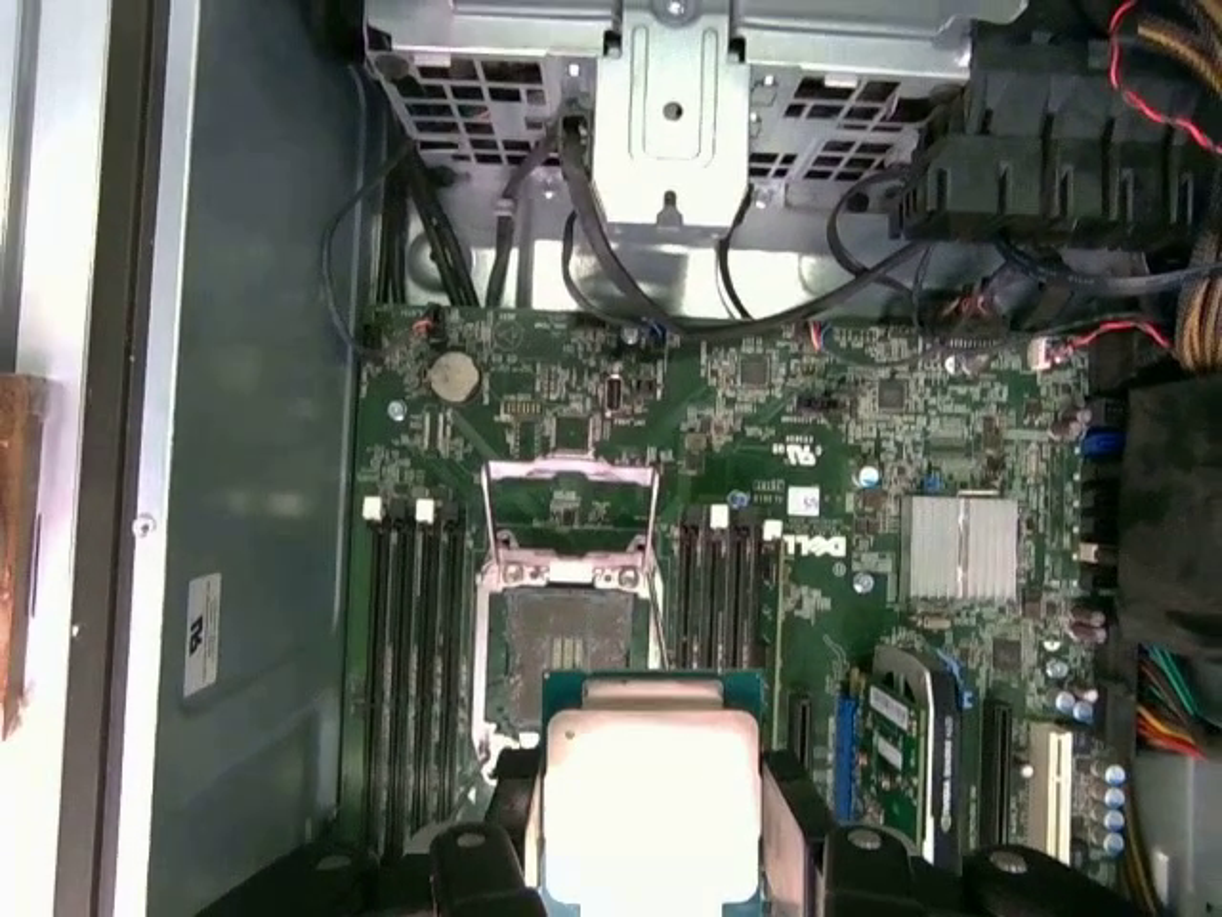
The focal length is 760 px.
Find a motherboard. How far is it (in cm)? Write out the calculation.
Location: (829, 511)
Endpoints: (350, 576), (1073, 607)
Apparent span = sqrt((1073 - 350)^2 + (607 - 576)^2) = 724 px
Actual span: about 29.9 cm
Distance from the camera = focal length * actual span / apparent span = 760 * 29.9 / 724 = 31.4 cm
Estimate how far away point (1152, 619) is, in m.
0.27
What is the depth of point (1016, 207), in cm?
24.3
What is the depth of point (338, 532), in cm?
30.2
